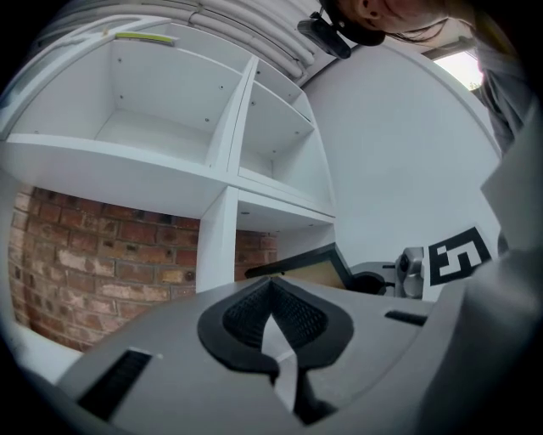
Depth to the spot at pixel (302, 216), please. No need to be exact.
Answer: 9 inches
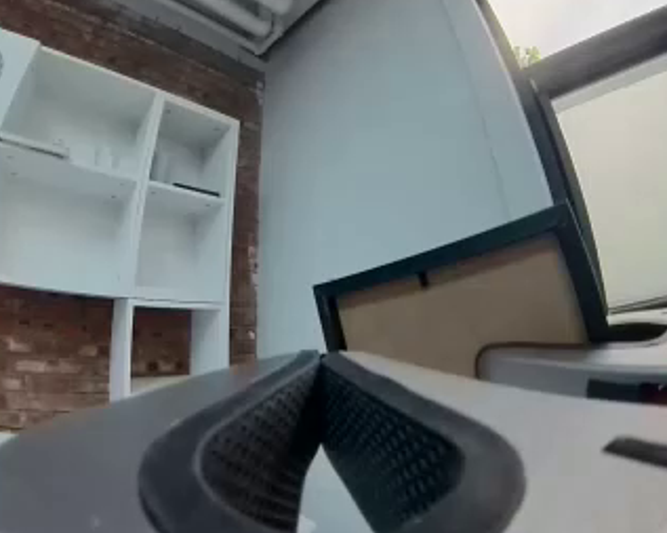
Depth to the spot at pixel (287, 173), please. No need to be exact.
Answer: 53 inches
